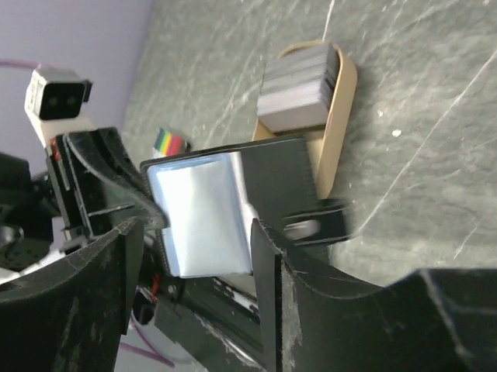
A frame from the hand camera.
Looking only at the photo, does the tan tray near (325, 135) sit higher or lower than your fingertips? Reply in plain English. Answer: In the photo, the tan tray near (325, 135) appears higher than the fingertips.
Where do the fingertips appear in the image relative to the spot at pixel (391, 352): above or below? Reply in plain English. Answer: In the image, the fingertips are above the spot at pixel (391, 352).
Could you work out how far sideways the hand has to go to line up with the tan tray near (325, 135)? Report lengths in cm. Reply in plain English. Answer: To line the gripper up with the tan tray near (325, 135), it needs to move 12.3 cm to the right.
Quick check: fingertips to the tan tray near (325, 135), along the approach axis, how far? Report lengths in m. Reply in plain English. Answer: Along where the gripper points, the separation between its tips and the tan tray near (325, 135) is 0.178 m.
